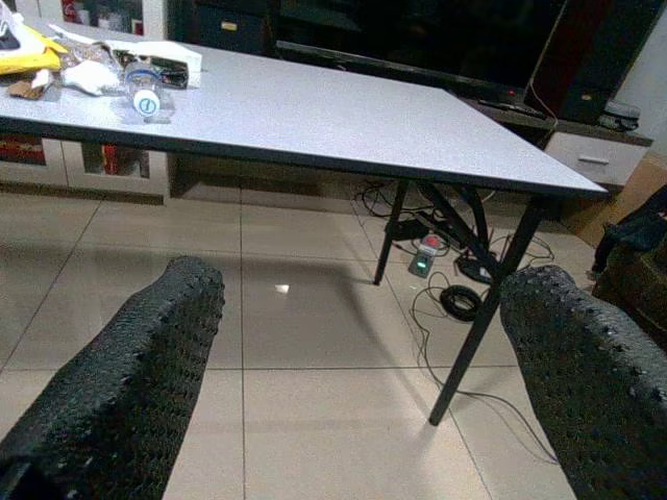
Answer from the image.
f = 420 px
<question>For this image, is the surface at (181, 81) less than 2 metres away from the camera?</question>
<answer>Yes.</answer>
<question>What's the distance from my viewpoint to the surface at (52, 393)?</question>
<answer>60 millimetres.</answer>
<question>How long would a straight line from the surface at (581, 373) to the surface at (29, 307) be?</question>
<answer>1378 millimetres.</answer>
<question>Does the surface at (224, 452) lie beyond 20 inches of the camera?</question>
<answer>Yes.</answer>
